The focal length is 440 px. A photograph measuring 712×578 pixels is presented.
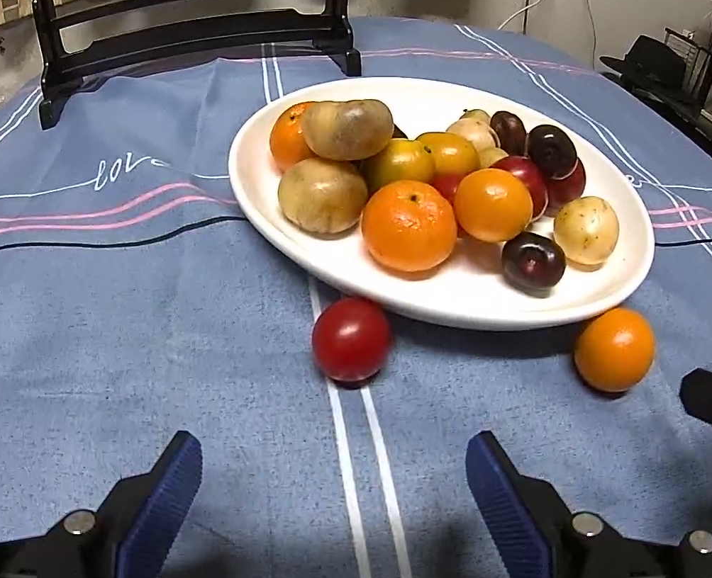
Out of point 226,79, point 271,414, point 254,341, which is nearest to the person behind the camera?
point 271,414

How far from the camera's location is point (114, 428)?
0.143m

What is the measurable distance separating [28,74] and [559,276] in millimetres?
1319

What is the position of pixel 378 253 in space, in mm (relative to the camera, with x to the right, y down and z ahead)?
(10, -16, 197)

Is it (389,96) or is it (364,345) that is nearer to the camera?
(364,345)

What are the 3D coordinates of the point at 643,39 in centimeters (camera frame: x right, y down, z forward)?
(86.1, -75.9, 92.9)

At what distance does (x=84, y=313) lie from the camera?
0.592 feet

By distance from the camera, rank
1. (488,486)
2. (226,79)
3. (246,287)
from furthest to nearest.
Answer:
(226,79)
(246,287)
(488,486)

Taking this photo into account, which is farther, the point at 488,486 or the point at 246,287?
the point at 246,287

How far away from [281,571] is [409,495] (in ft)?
0.167

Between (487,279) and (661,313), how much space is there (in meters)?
0.116

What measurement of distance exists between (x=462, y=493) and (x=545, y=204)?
0.167 metres

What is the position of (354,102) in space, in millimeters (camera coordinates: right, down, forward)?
(0, -90, 196)

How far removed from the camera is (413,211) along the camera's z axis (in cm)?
19.1

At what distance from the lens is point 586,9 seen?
1.020 m

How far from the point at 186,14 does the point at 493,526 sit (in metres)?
1.196

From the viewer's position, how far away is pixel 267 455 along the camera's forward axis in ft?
0.474

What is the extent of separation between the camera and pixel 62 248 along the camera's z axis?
8.31 inches

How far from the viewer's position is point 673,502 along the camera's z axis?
13.2cm

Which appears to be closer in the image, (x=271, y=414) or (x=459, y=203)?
(x=271, y=414)

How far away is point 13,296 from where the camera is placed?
182 mm

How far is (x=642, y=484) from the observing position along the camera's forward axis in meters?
0.139

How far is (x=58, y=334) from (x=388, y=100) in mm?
281
